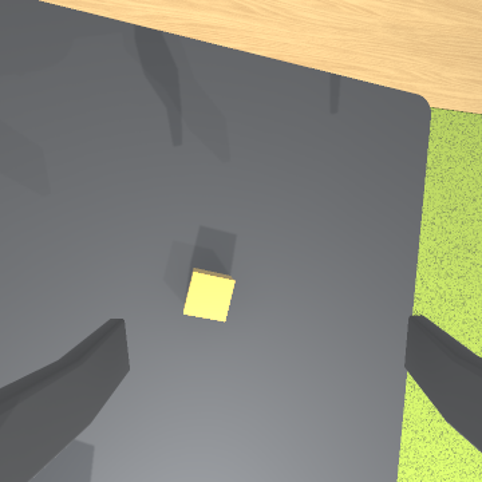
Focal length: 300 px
nearest fingertip candidate the point at (146, 435) vs the point at (225, 297)	The point at (225, 297)
distance, fingertips to the cube at (209, 295)	9.4 centimetres
